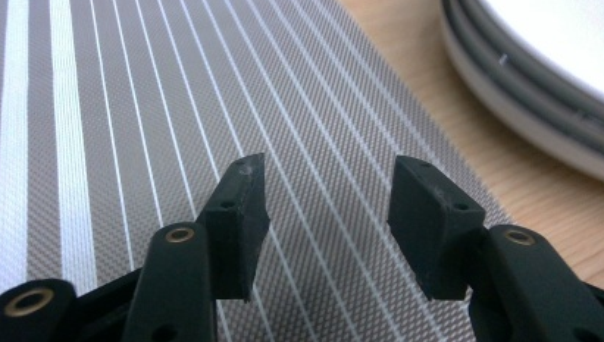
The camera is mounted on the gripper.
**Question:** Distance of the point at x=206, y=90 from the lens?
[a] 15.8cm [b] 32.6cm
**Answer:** a

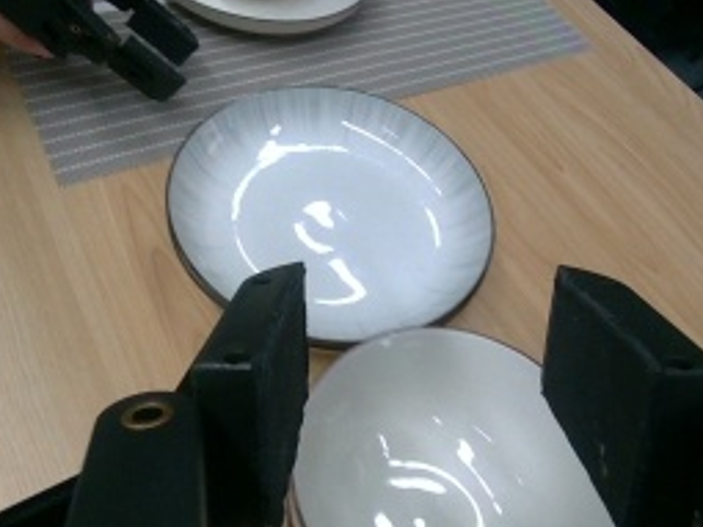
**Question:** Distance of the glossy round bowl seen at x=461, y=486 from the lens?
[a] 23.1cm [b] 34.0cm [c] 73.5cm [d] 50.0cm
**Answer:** a

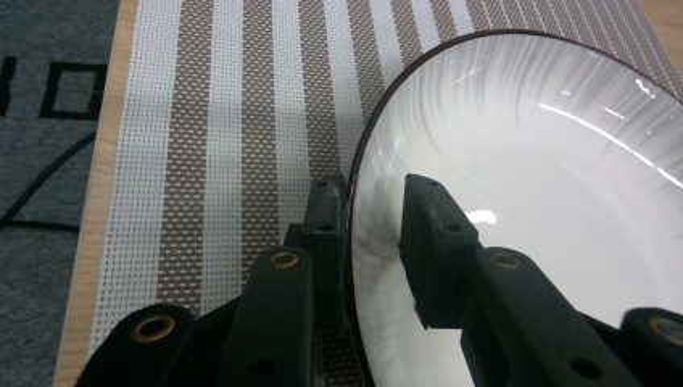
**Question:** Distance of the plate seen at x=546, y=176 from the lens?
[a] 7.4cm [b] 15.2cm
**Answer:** b

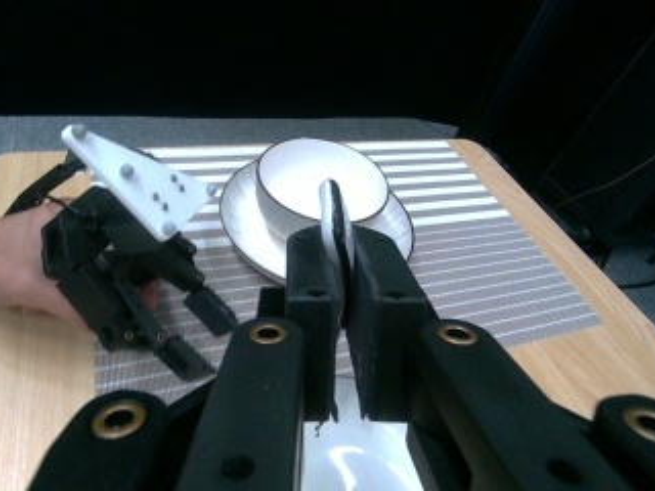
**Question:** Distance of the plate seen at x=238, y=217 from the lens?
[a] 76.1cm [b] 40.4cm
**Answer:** b

